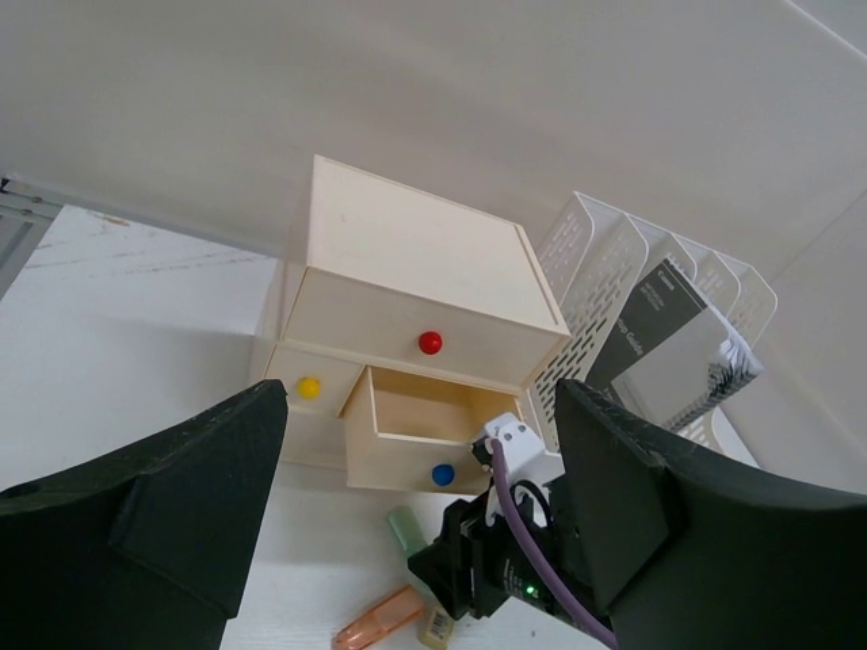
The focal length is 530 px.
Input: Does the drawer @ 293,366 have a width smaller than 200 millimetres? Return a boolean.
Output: True
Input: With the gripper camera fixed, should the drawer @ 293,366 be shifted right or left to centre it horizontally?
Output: Right
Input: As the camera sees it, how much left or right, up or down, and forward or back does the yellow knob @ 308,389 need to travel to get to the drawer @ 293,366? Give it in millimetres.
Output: 9 millimetres left, then 20 millimetres up, then 12 millimetres back
